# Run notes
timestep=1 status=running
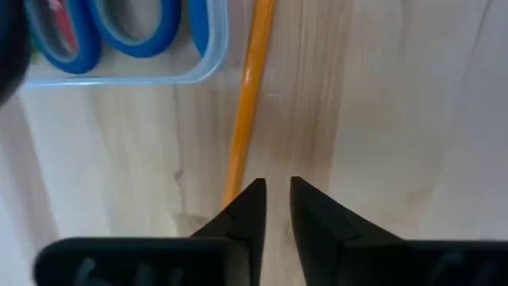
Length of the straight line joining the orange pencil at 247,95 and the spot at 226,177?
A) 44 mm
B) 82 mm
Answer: A
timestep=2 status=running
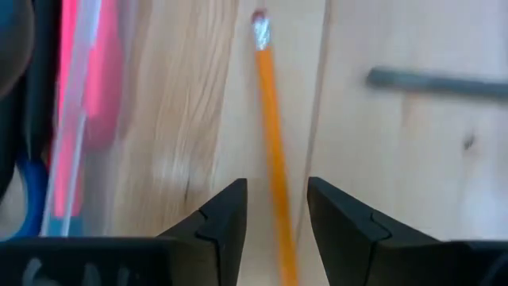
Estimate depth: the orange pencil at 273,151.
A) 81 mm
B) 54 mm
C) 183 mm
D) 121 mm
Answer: D
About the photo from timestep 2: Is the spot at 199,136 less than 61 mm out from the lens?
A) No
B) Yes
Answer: A
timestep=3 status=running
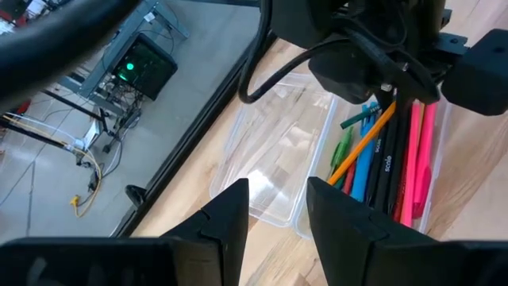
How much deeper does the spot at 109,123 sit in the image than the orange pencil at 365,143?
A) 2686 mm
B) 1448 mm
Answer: A
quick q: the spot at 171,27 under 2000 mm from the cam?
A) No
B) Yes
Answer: A
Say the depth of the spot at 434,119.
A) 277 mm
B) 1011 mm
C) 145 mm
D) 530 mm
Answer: A
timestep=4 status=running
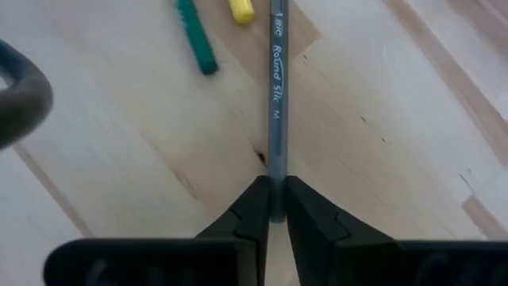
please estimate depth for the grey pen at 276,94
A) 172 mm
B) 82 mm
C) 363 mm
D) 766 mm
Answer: B
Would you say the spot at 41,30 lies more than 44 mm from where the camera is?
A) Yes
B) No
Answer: A
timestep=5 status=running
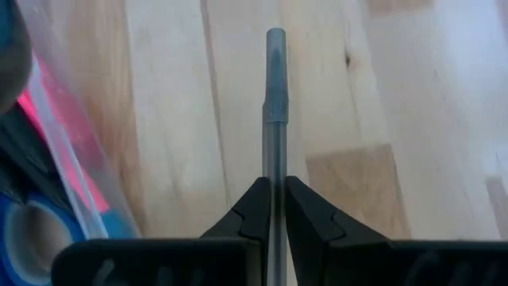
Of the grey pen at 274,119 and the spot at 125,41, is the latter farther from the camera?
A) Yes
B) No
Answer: A
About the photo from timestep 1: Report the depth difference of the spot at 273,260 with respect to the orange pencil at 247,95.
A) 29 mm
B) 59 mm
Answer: A
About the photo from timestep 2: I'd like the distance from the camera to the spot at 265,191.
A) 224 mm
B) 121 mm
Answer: B
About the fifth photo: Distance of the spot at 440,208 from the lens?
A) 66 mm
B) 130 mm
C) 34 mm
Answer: B
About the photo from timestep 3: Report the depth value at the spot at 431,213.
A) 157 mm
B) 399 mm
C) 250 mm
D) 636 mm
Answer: C
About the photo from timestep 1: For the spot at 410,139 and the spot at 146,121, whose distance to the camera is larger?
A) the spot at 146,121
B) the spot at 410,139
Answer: A
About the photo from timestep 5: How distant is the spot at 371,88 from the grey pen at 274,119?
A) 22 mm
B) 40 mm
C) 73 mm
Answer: C
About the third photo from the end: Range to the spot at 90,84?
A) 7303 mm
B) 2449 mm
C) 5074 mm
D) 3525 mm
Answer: B
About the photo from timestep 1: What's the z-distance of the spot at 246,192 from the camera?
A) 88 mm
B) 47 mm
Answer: A
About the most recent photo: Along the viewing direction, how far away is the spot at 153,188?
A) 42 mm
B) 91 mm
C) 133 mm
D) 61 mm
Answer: C
